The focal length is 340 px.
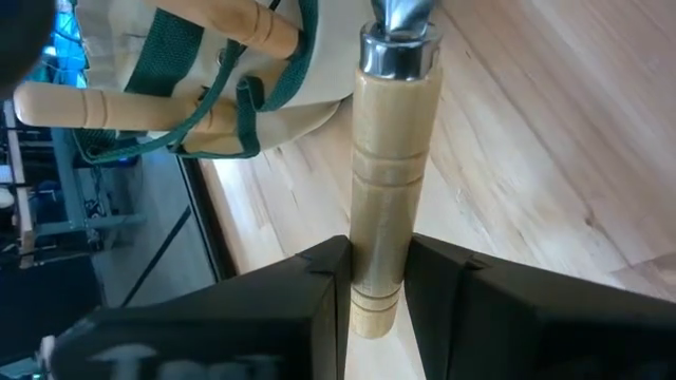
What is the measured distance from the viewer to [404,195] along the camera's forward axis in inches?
3.28

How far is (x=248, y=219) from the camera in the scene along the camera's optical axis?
361 mm

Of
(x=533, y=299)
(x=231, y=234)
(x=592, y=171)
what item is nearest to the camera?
(x=533, y=299)

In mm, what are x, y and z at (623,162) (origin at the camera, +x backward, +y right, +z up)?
(-149, 125, 14)

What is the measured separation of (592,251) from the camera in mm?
159

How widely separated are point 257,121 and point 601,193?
171 mm

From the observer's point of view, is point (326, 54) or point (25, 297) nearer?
point (326, 54)

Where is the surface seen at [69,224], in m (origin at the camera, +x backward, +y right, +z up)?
(-2.831, -2.268, -0.259)

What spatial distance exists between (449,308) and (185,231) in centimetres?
275.8

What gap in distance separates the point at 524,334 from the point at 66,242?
398.5 centimetres

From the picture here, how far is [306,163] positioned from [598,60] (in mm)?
204

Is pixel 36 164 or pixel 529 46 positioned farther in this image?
pixel 36 164

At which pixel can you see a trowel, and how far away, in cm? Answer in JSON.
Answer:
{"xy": [389, 158], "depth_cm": 7.6}

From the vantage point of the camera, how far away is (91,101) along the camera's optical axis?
14.4 cm

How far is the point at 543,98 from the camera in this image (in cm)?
16.8

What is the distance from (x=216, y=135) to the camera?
0.185m

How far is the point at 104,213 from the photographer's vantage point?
124.88 inches

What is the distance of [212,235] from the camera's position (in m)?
0.402
